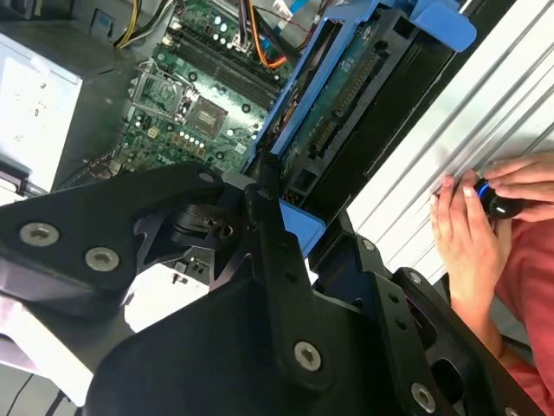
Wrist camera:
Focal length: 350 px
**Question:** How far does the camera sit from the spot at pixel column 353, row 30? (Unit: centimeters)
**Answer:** Approximately 12.5 centimeters

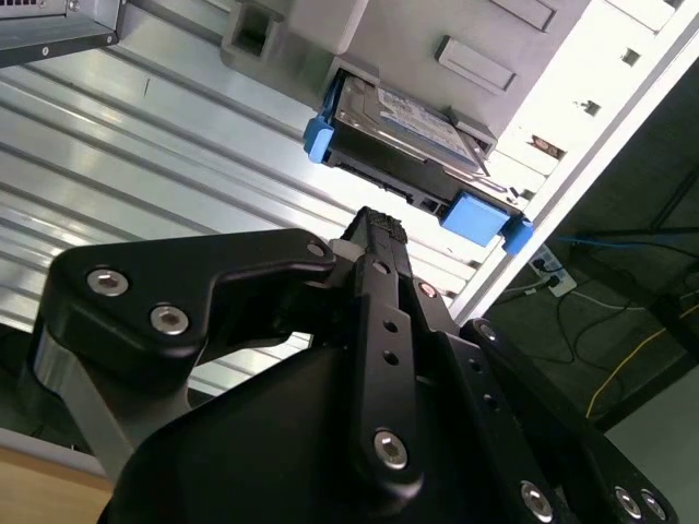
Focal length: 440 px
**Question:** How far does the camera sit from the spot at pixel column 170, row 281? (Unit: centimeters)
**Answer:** Approximately 7.8 centimeters

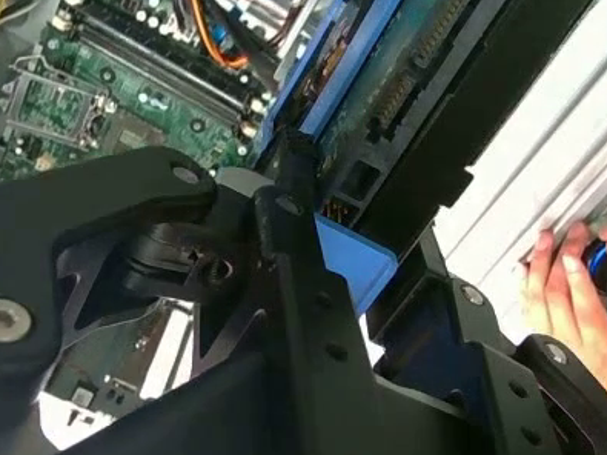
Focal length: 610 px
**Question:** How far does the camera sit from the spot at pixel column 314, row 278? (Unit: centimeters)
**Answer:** Approximately 9.3 centimeters

